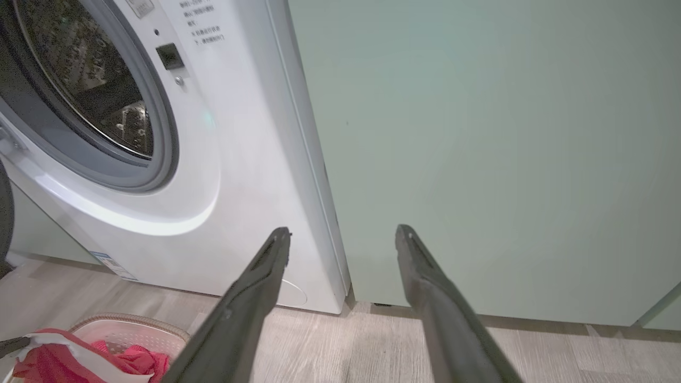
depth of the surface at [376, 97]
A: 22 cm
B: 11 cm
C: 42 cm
A
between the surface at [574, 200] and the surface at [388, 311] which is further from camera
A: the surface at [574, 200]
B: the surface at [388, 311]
B
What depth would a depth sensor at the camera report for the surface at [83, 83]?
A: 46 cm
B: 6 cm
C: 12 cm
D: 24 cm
A
